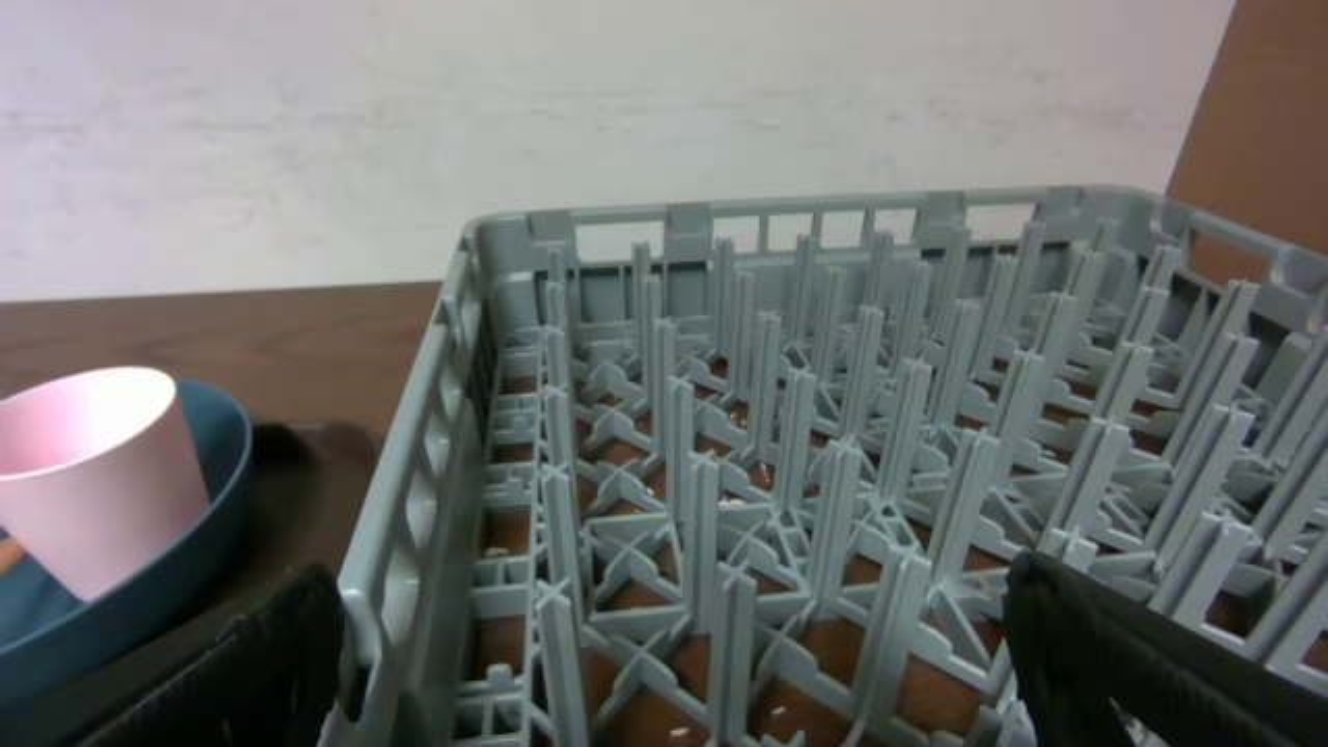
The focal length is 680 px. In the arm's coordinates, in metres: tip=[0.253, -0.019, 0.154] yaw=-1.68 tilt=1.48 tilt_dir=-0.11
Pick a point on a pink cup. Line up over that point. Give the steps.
Pink cup: at (104, 490)
Spot straight below the gripper: below the image
Gap right in the image ≈ -0.213 m
Gap up in the image ≈ 0.131 m
Image right, in the arm's axes = (cos(yaw), sin(yaw)) = (cos(-1.68), sin(-1.68)) = (-0.109, -0.994)
Image up, in the arm's axes = (-sin(yaw), cos(yaw)) = (0.994, -0.109)
Move = gap right · image right + gap up · image up = -0.213 · (-0.109, -0.994) + 0.131 · (0.994, -0.109) = (0.153, 0.197) m
Goal = tip + move = (0.253, -0.019) + (0.153, 0.197) = (0.406, 0.178) m
Length of the move = √(0.153² + 0.197²) = 0.249 m
Lined up already (within 0.02 m)? 0.249 ≥ 0.02, so no
